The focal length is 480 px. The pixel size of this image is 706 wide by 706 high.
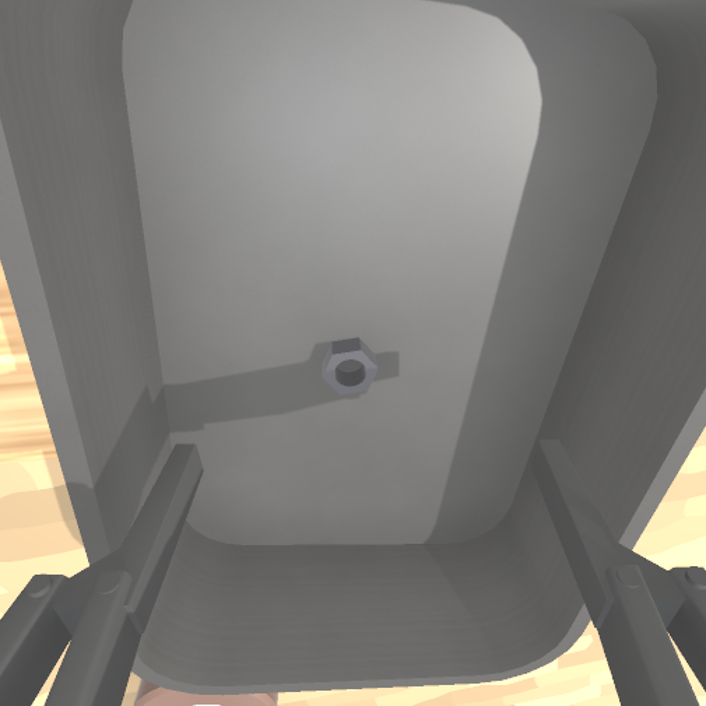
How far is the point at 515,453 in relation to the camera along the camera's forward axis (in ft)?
0.754

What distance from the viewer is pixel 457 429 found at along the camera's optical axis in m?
0.220

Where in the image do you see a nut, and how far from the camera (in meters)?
(350,378), 0.196 meters

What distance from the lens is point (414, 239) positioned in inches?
6.76

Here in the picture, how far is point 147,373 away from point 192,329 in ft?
0.075

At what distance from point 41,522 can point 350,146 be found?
0.226 meters

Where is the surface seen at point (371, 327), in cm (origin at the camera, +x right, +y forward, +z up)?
(0.7, 18.9, 1.0)

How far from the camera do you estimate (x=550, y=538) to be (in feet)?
0.685

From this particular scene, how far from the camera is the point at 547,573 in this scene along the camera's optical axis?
8.27 inches

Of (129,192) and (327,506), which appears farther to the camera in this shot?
(327,506)

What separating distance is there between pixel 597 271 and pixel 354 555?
17.9 centimetres

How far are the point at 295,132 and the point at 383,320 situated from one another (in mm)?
74

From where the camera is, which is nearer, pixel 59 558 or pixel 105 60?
pixel 105 60

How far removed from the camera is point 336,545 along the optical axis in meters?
0.255

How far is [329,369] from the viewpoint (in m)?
0.186

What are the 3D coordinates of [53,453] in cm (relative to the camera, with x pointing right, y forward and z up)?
(-13.1, 21.5, -4.4)

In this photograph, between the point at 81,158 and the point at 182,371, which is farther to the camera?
the point at 182,371

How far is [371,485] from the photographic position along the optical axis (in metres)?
0.234

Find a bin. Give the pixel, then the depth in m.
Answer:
[401,218], 0.168 m
